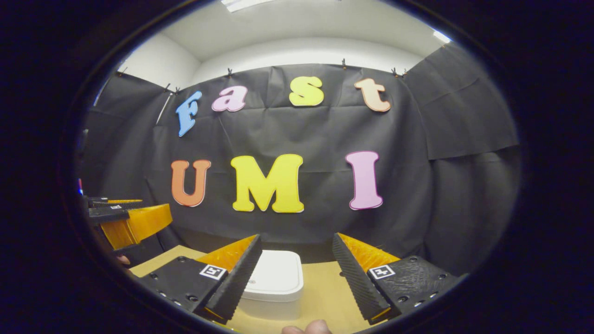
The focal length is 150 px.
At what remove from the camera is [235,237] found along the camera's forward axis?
0.632 metres

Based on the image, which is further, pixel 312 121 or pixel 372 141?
pixel 312 121

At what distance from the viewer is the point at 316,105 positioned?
2.375ft

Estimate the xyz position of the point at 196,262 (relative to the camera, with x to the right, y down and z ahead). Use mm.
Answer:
(-68, 69, 62)

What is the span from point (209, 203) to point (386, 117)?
108.6 cm

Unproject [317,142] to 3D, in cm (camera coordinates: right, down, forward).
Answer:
(9.5, -16.5, 69.7)

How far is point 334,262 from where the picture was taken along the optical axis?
654 mm

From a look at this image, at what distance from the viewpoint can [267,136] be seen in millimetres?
711

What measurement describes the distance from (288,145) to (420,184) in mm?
736

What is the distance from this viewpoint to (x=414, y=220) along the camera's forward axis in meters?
0.570

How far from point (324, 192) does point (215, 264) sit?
61.0 centimetres

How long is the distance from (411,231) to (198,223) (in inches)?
46.25

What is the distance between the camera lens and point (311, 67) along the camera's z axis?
30.10 inches

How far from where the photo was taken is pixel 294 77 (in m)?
0.762

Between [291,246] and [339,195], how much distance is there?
0.357 metres

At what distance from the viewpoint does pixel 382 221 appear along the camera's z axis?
24.49 inches

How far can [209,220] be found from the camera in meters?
0.639

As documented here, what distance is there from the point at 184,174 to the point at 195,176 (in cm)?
8.9

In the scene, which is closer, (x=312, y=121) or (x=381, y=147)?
(x=381, y=147)

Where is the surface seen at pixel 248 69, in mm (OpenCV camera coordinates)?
(-389, -912, 830)
